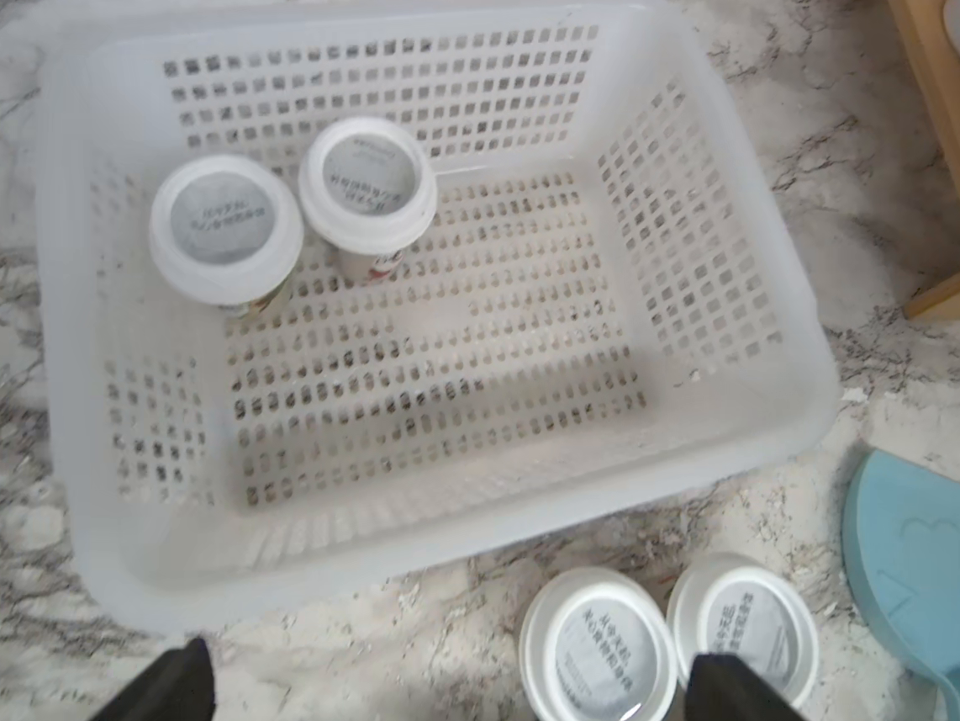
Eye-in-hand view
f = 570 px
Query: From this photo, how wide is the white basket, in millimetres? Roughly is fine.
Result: Roughly 353 mm.
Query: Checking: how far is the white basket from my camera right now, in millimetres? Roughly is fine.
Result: Roughly 309 mm.
